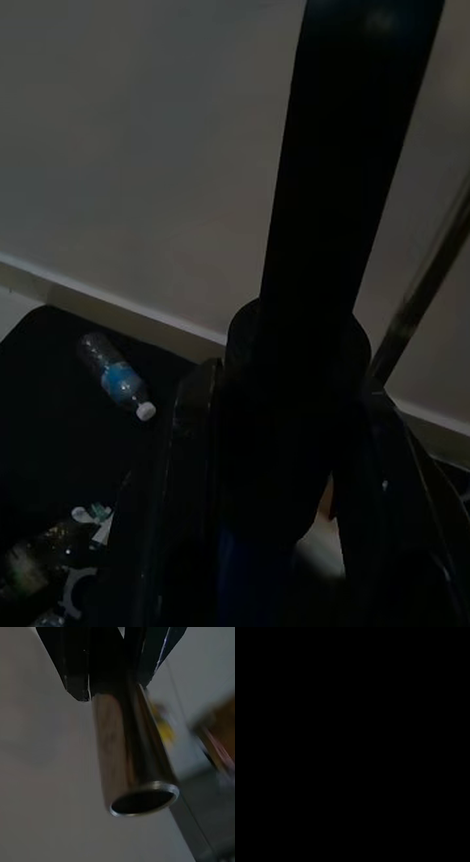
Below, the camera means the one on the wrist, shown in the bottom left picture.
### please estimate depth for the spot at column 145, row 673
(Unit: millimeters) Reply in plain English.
The spot at column 145, row 673 appears at a camera distance of 82 mm.

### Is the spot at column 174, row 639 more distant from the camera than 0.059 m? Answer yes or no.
Yes.

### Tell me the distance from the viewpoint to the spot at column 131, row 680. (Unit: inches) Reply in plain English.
The camera is separated from the spot at column 131, row 680 by 3.0 in.

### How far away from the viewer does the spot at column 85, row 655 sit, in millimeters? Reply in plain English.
The spot at column 85, row 655 appears at a camera distance of 73 mm.

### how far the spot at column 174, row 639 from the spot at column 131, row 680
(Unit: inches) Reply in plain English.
Straight-line distance, the spot at column 174, row 639 to the spot at column 131, row 680: 0.6 in.

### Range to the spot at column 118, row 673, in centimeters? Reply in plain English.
Seen from the camera, the spot at column 118, row 673 lies at a depth of 7.8 cm.

